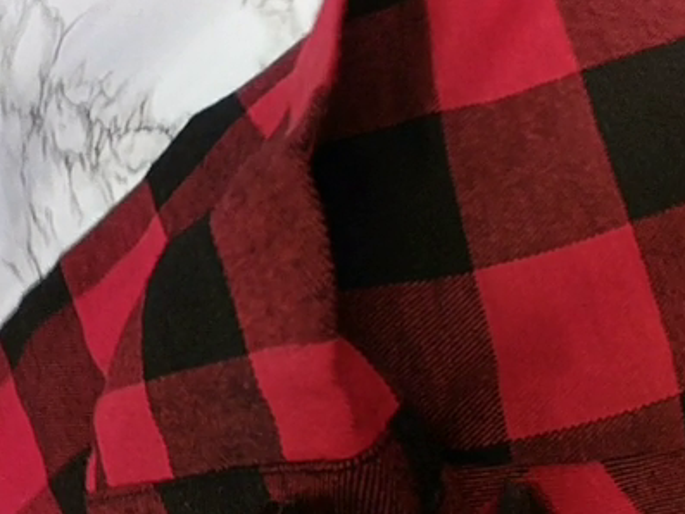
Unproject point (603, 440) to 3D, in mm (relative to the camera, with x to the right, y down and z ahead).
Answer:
(53, 38, 110)

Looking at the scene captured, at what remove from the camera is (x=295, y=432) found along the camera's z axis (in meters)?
0.10

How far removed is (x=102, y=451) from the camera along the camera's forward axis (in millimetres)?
137

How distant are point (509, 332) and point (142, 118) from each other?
13.3 centimetres

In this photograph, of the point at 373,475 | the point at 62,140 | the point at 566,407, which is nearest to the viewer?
the point at 373,475

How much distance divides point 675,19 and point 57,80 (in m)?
0.21

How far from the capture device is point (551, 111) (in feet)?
0.41

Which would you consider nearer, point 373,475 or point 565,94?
point 373,475

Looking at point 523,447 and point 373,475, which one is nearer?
point 373,475

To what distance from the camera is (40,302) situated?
17.4 cm

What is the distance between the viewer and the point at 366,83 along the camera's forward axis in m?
0.14

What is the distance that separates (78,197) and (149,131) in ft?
0.11

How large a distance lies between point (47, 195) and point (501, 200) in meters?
0.15

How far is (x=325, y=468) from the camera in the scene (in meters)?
0.09

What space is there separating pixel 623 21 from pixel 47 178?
0.19m

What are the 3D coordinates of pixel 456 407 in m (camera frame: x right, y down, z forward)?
(0.024, 0.032, 0.121)

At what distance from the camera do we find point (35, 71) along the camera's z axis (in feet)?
0.70

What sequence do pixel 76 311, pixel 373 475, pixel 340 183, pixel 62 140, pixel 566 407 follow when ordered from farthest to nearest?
pixel 62 140 → pixel 76 311 → pixel 340 183 → pixel 566 407 → pixel 373 475

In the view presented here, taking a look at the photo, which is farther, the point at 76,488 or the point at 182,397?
the point at 76,488

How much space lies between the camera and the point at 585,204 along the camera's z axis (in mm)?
119

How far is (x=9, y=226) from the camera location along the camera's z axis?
197mm

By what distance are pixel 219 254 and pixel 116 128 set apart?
105 mm

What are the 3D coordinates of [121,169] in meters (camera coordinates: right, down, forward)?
(-0.071, -0.027, 0.181)
